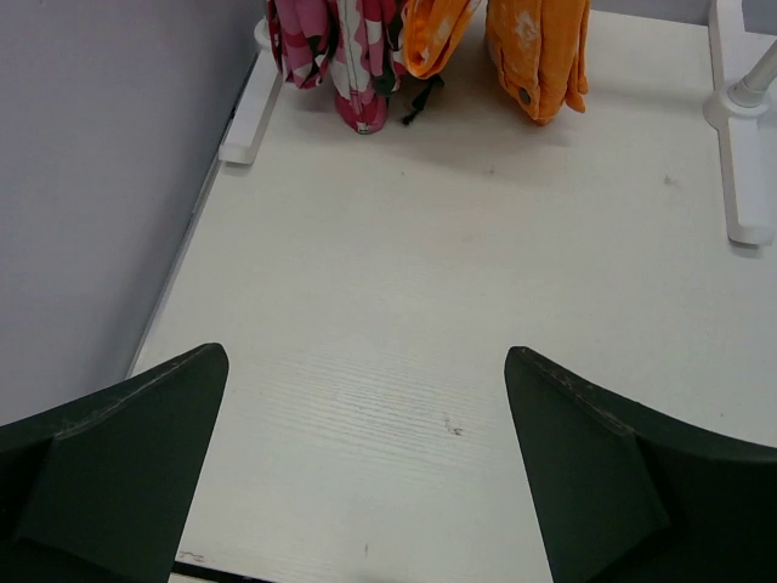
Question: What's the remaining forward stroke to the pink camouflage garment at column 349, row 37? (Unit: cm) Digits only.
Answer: 34.5

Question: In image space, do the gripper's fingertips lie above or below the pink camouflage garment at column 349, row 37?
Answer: below

